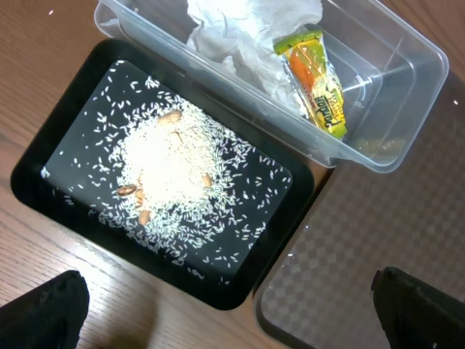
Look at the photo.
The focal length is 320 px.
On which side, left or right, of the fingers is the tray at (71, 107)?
left

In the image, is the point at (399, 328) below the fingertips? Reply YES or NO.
YES

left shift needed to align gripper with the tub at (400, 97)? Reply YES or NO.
NO

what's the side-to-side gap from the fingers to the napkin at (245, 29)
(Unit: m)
right by 0.018 m

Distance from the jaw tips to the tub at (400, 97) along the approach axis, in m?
about 0.269 m

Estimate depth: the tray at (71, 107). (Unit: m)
about 0.332 m

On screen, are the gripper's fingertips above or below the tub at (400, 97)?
below

